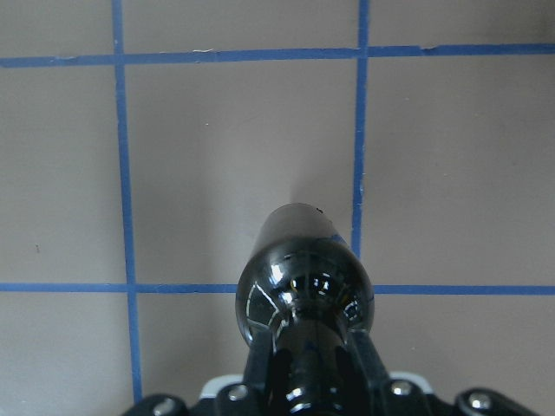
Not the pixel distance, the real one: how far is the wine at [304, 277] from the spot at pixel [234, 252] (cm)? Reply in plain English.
The distance is about 26.7 cm.
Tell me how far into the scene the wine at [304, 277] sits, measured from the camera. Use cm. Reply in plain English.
The camera is 18.9 cm from the wine at [304, 277].
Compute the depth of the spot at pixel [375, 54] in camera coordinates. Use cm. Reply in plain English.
Approximately 40.8 cm.
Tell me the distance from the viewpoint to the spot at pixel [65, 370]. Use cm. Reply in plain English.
Depth: 48.0 cm.
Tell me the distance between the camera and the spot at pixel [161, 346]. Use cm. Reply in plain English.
Estimated at 47.0 cm.
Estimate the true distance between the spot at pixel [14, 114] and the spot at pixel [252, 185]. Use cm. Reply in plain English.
I get 27.1 cm.
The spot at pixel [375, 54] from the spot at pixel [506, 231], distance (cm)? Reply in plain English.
About 23.5 cm, straight-line.
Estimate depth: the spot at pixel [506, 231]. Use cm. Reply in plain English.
Roughly 43.1 cm.
